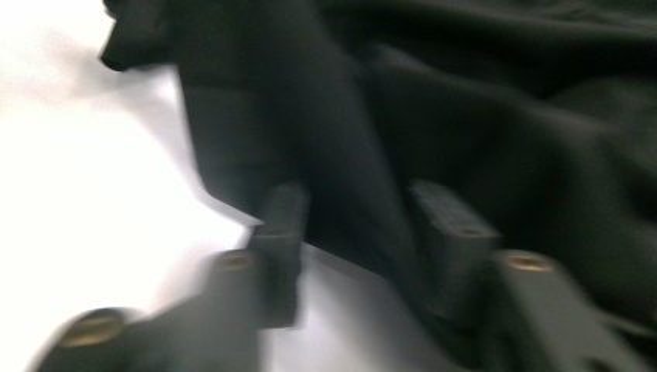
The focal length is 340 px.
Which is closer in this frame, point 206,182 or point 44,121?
point 206,182

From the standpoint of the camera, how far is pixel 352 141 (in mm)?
94

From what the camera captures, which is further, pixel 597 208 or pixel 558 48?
pixel 558 48

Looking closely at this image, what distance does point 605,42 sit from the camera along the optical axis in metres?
0.135

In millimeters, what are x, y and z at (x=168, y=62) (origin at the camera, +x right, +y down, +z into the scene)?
(-76, -59, 160)

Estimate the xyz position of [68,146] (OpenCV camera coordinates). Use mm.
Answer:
(-104, -16, 135)

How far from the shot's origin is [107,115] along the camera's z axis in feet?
0.470

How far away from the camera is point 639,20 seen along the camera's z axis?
174 millimetres

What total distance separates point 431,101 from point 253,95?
5.6 centimetres

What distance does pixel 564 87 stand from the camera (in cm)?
14.4

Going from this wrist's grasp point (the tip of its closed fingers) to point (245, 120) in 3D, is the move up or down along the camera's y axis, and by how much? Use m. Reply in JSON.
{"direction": "up", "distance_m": 0.027}

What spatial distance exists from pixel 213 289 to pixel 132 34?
12.9 cm

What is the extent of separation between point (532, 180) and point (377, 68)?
59 mm

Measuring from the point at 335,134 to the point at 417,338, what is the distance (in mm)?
59

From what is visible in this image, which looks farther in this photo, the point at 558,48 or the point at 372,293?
the point at 558,48

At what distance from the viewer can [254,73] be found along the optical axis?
0.099 m

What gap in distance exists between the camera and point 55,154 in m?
0.132

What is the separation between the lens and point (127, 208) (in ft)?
0.401

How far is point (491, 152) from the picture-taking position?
10.6 cm

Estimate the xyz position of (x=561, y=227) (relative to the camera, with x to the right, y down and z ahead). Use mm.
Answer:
(68, 12, 97)

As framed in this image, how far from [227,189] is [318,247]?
0.034 meters

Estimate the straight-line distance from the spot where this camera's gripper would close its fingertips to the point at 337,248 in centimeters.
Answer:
2.2

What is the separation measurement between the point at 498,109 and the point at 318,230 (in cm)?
6.9

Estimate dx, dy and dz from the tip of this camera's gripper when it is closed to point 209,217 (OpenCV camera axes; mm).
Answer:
(-49, 4, 1)

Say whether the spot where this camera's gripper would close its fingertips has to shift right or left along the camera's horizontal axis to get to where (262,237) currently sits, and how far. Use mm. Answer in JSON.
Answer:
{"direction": "left", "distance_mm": 23}
